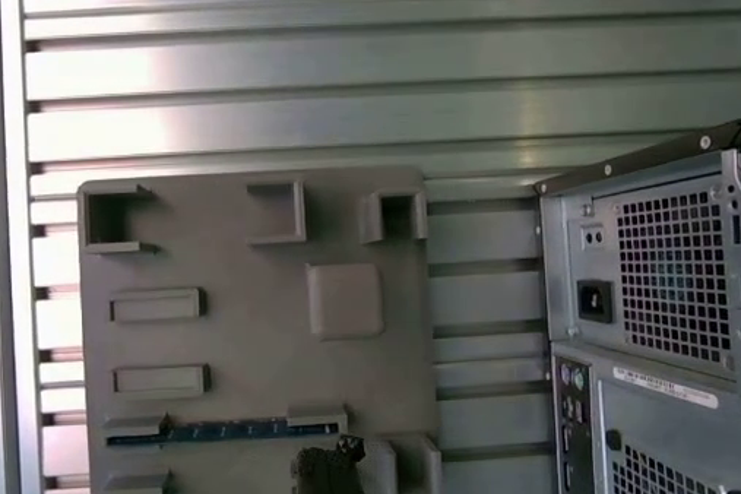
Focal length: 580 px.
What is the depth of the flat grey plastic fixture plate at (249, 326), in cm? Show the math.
Actual size ≈ 21.8 cm
Edges: (83, 348), (432, 331)
Size in pixels = √((432 - 83)² + (348 - 331)²) = 349 px
Distance from the camera = focal length × actual size / size in pixels = 580 × 21.8 / 349 = 36.2 cm
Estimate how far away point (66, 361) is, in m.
0.365
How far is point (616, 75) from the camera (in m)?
0.379
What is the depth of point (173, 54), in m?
0.372
